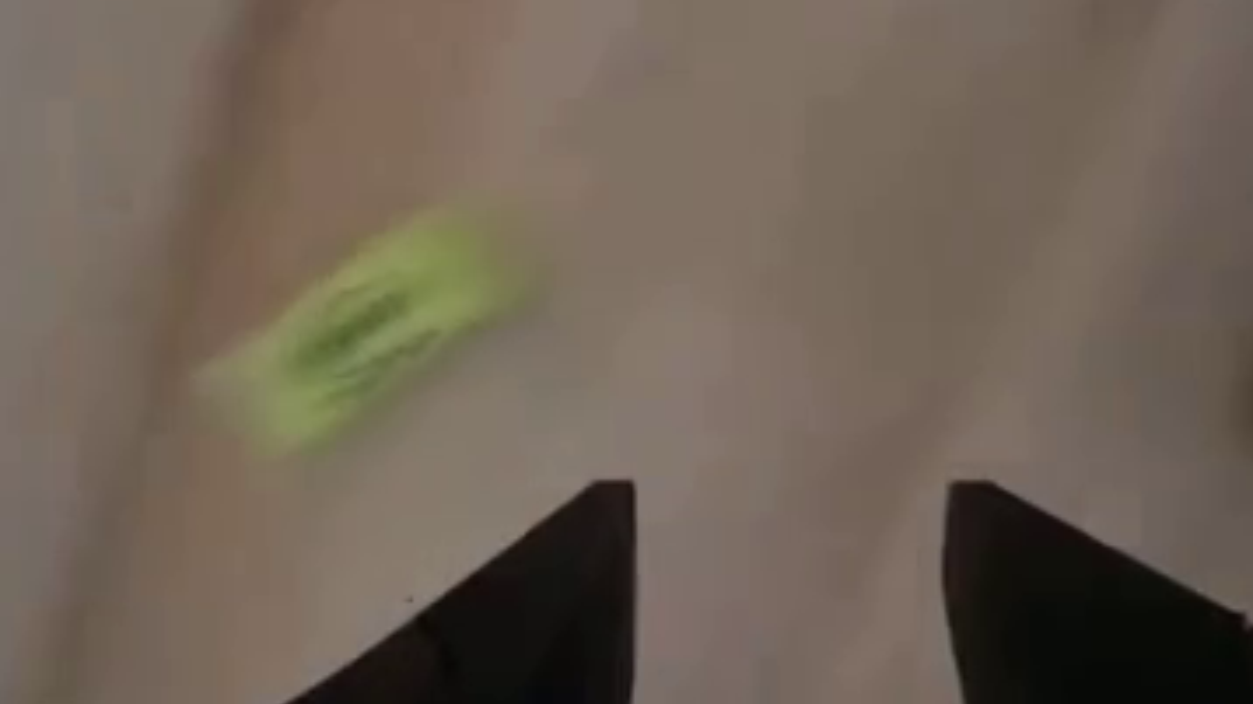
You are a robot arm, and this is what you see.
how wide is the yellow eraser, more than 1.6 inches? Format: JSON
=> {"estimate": false}
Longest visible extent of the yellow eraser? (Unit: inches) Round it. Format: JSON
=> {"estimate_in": 2}
